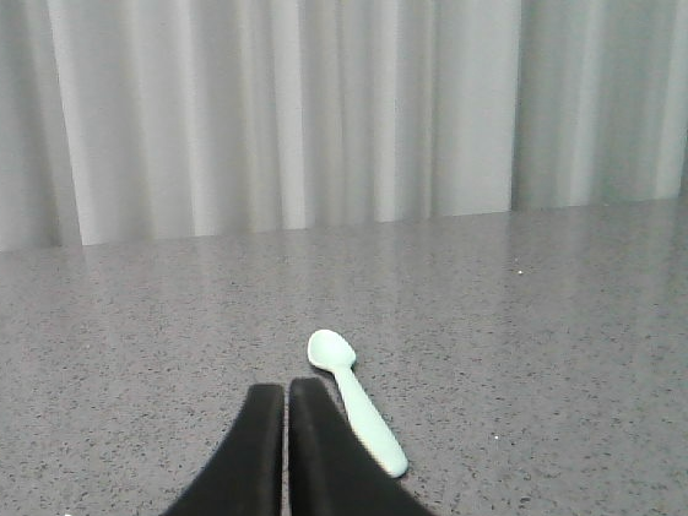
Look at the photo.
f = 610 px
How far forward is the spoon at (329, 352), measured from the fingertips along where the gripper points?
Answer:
26.3 cm
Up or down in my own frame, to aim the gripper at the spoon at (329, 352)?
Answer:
down
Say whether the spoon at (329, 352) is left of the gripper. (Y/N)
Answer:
N
